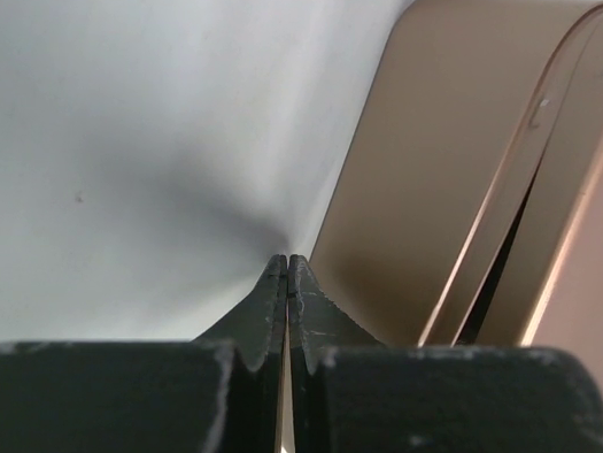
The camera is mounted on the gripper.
depth at the tin seen at 426,162	12.9 cm
Euclidean distance the point at 242,5 to the tin seen at 426,162	6.6 cm
the point at 242,5 distance from lens	11.1 cm
direct distance the point at 187,75–the point at 557,104	9.1 cm
spatial distance the point at 216,166 to the point at 442,24	7.8 cm
the point at 442,24 camera depth	12.9 cm
